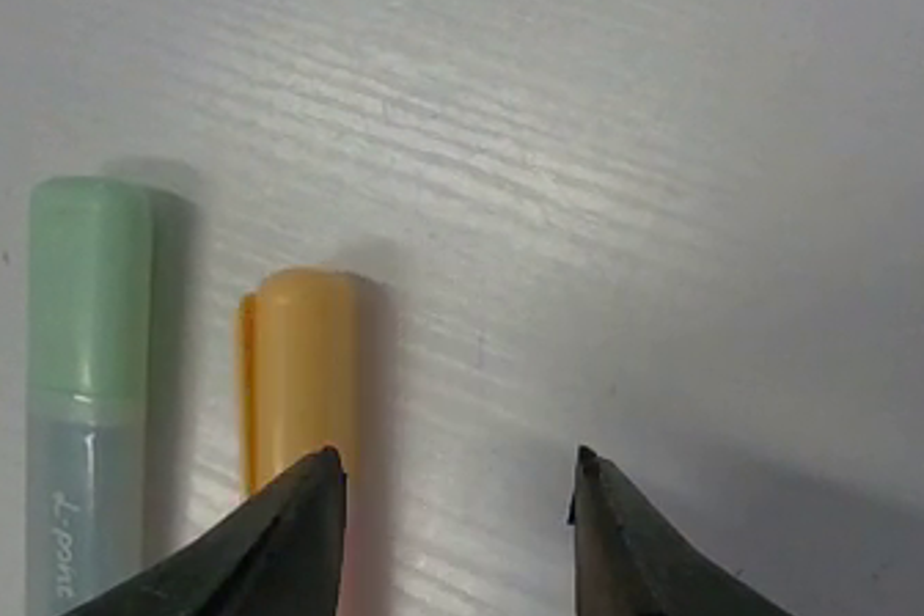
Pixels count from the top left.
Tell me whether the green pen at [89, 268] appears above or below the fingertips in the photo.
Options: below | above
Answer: above
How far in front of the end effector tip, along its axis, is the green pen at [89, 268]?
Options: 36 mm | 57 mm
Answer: 57 mm
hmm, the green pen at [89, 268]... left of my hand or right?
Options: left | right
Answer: left
